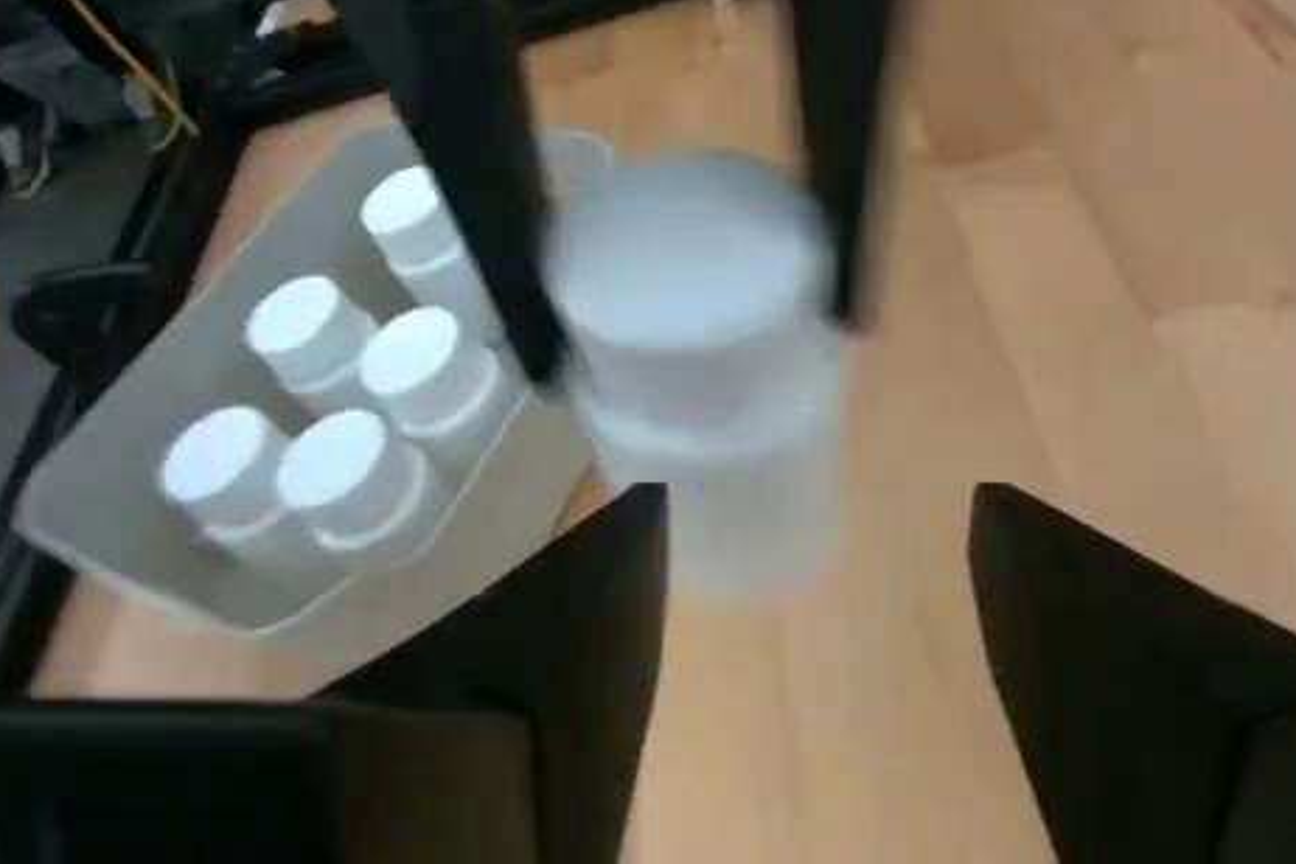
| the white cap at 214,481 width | 1.4in |
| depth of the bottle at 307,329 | 12.2in |
